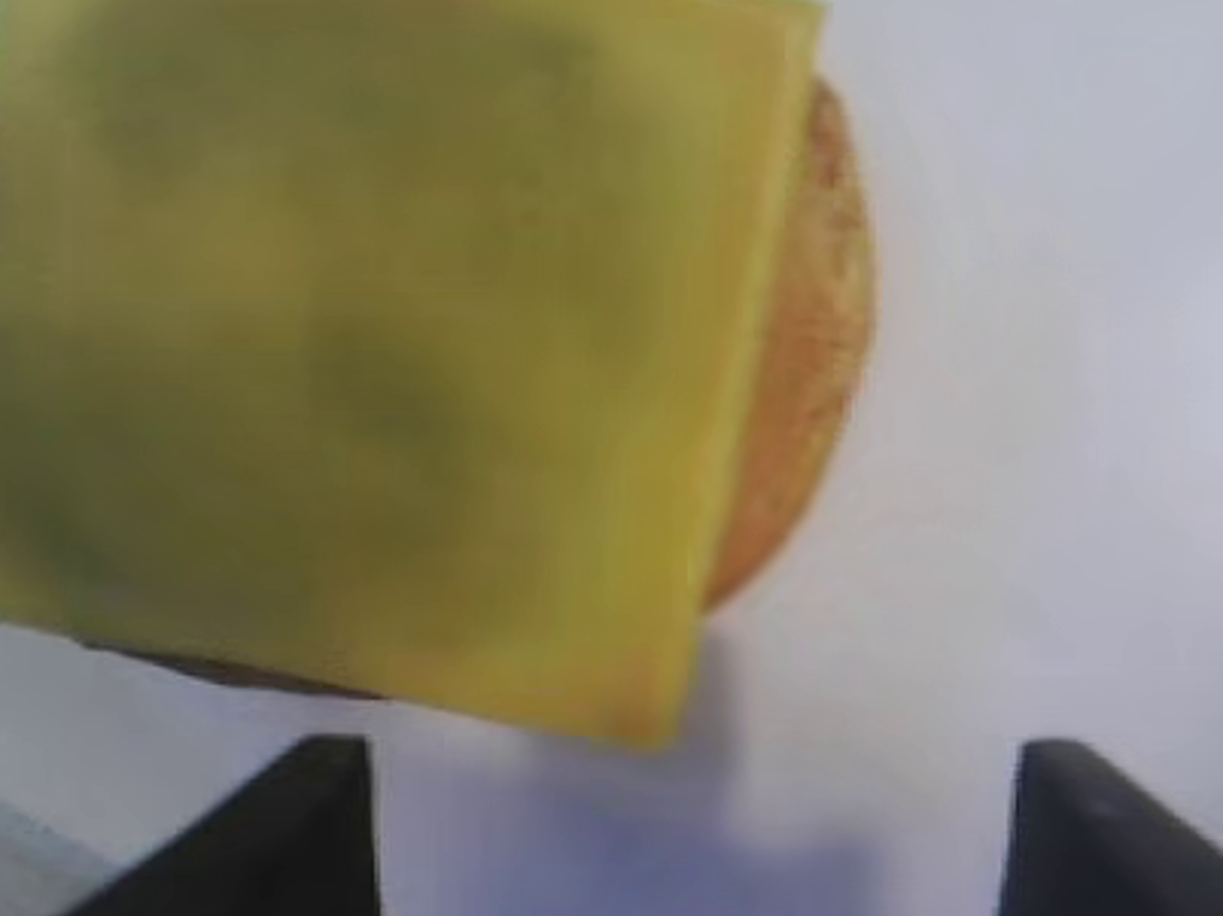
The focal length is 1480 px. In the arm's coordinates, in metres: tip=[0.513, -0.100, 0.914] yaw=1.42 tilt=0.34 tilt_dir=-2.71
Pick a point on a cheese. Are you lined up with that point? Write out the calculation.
Cheese: at (372, 232)
Where the gripper would land: (799, 675)
Error right in the picture: about -0.043 m
Error up in the picture: about 0.054 m
Picture right, in the arm's axes = (cos(yaw), sin(yaw)) = (cos(1.42), sin(1.42)) = (0.150, 0.989)
Picture up, in the arm's axes = (-sin(yaw), cos(yaw)) = (-0.989, 0.150)
Move = error right * picture right + error up * picture up = -0.043 * (0.150, 0.989) + 0.054 * (-0.989, 0.150) = (-0.060, -0.034) m
New position = tip + move = (0.513, -0.100) + (-0.060, -0.034) = (0.453, -0.134) m
Distance to move = sqrt((-0.060)^2 + (-0.034)^2) = 0.069 m
Lined up (within 0.02 m)? 0.069 >= 0.02, so no
